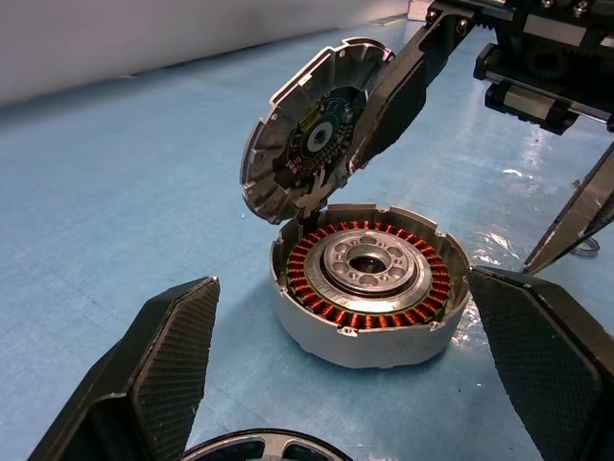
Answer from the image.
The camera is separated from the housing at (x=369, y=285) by 0.17 m.
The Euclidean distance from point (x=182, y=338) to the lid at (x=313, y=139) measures 0.11 m.
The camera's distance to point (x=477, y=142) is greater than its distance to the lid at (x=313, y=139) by 0.20 m.
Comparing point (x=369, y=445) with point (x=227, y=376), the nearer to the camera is point (x=369, y=445).
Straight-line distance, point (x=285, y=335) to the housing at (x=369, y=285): 0.05 m.
